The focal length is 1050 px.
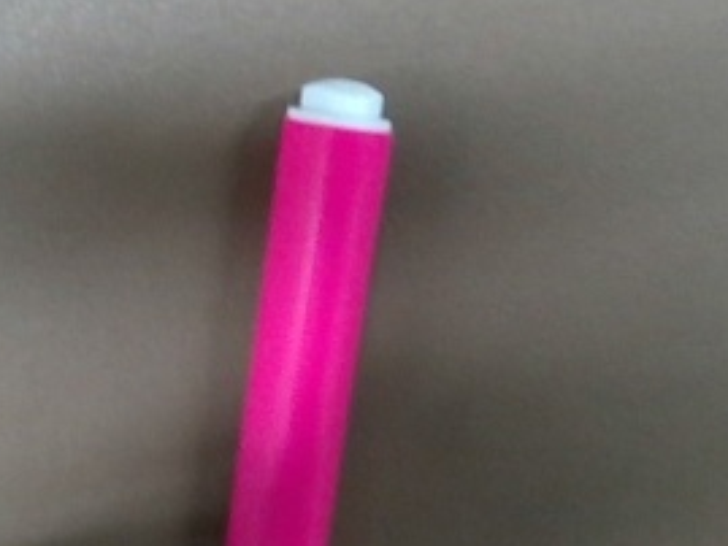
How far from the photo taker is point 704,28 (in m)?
0.159

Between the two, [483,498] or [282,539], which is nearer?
[282,539]

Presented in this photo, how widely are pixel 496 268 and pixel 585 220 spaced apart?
0.015 m

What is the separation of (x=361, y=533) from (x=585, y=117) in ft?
0.242

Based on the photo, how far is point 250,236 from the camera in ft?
0.504

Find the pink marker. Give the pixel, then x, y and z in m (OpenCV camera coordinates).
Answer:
(304, 423), at (-0.009, 0.021, 0.147)

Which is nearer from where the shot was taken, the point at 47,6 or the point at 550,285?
the point at 47,6

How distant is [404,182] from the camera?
0.156 meters

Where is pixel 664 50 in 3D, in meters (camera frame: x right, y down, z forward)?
(0.044, -0.033, 0.158)

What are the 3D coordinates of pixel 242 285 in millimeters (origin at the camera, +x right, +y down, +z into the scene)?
(-18, 2, 155)

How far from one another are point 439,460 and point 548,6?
7.1 centimetres

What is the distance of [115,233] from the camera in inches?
5.79

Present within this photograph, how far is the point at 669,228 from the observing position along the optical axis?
0.541ft

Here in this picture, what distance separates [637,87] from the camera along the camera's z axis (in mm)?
158

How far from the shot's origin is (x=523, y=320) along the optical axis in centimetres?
16.4

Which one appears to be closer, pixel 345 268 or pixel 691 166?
pixel 345 268

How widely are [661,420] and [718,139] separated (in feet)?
0.149

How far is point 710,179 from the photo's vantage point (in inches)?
6.48
